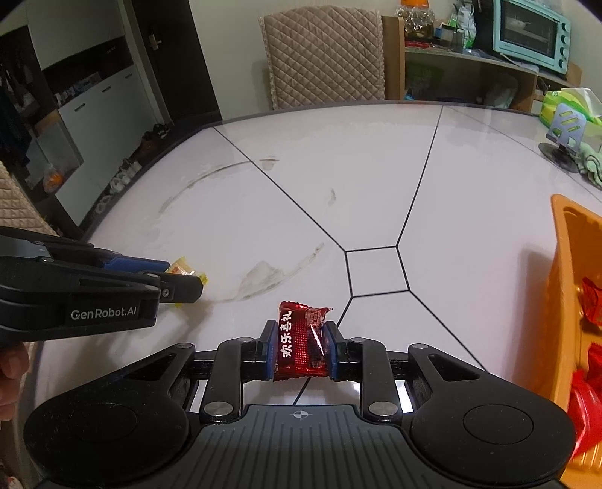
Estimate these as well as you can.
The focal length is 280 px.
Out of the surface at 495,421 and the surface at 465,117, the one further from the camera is the surface at 465,117.
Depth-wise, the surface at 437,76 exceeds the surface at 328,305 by 80.1 centimeters.
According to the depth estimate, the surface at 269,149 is 37.3 centimeters from the camera.
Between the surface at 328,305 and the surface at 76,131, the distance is 232.2 centimeters.
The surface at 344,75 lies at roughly 87.1 centimeters from the camera.
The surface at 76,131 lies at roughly 144.2 centimeters from the camera.
